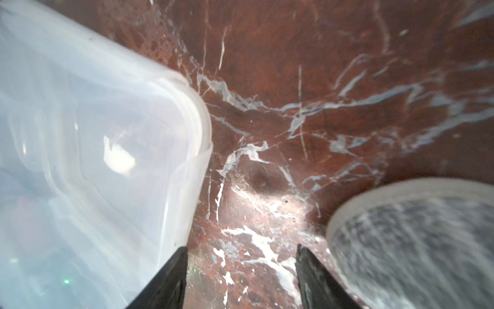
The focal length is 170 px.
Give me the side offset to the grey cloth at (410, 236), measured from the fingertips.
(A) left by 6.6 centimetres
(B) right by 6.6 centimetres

B

